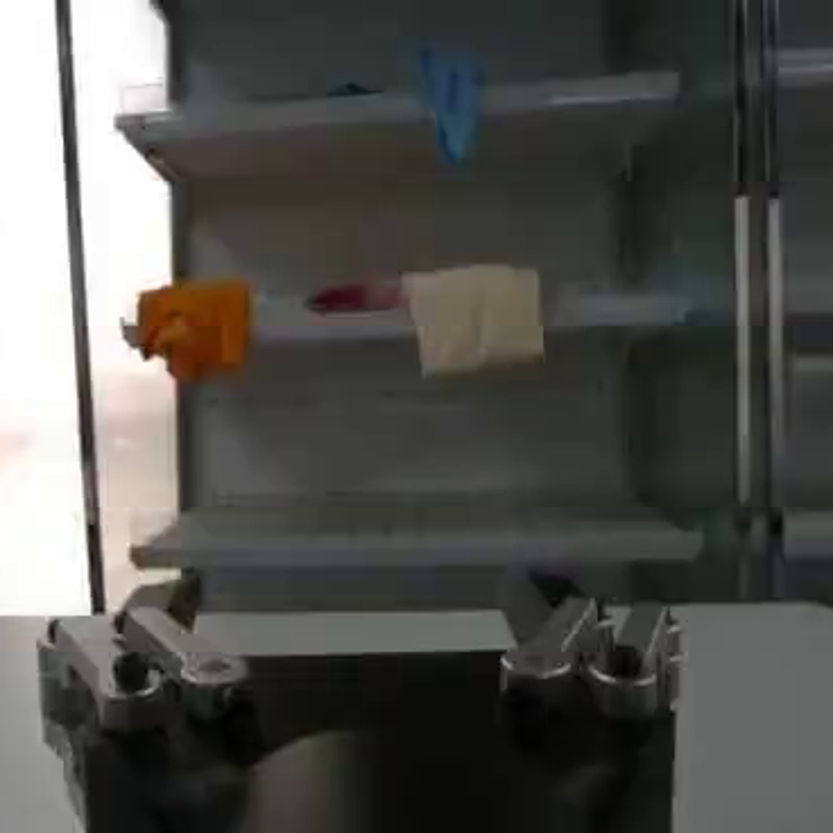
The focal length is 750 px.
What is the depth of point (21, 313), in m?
1.860
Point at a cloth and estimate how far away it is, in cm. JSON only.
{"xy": [474, 304], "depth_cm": 114.5}
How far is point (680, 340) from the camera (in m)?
1.216
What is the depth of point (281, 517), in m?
1.389
